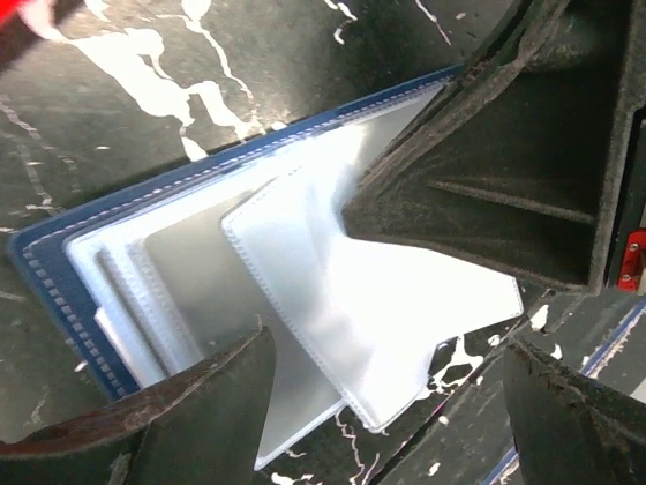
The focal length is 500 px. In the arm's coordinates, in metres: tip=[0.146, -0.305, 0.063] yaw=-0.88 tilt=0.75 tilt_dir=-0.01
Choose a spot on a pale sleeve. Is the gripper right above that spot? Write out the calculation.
Pale sleeve: at (373, 300)
Going straight down, the gripper lands at: (323, 295)
Gap right in the picture ~ 0.020 m
Gap up in the picture ~ -0.006 m
Picture right, in the arm's axes = (cos(yaw), sin(yaw)) = (cos(-0.88), sin(-0.88)) = (0.637, -0.771)
Picture up, in the arm's axes = (-sin(yaw), cos(yaw)) = (0.771, 0.637)
Move = gap right * picture right + gap up * picture up = 0.020 * (0.637, -0.771) + (-0.006) * (0.771, 0.637) = (0.008, -0.019) m
New position = tip + move = (0.146, -0.305) + (0.008, -0.019) = (0.154, -0.324) m
Length of the move = sqrt(0.008**2 + (-0.019)**2) = 0.021 m
Lined up (within 0.02 m)? 0.021 >= 0.02, so no
